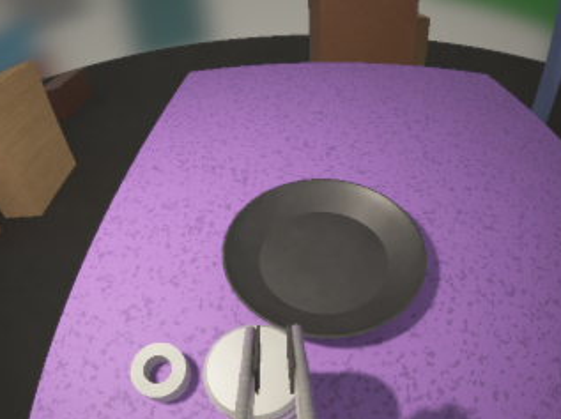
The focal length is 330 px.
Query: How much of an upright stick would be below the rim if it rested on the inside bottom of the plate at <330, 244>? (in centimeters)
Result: 2.7
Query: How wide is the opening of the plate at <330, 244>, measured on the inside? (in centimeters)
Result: 24.1
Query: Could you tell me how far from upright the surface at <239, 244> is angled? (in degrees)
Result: 55
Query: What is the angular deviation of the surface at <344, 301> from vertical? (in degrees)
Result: 89
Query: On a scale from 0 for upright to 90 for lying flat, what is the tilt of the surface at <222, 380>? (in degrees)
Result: 90
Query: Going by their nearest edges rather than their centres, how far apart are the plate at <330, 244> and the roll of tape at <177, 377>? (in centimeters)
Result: 8.3
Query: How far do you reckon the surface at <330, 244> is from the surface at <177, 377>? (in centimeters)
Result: 24.5
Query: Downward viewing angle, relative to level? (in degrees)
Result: 43
